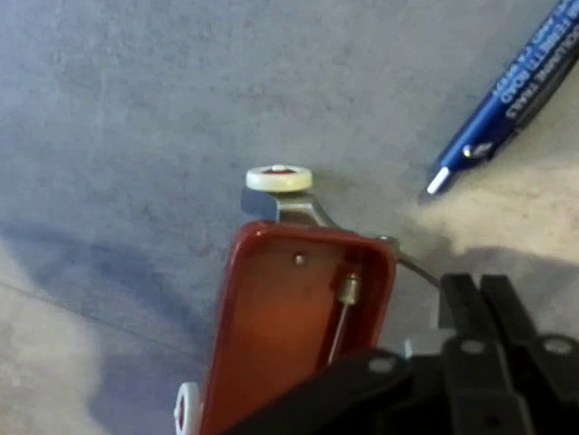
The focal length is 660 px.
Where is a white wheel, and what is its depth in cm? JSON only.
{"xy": [272, 179], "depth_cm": 20.7}
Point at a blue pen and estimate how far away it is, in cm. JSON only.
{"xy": [536, 74], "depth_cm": 17.9}
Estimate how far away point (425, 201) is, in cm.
21.3
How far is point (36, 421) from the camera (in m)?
0.296
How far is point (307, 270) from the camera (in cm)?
20.0
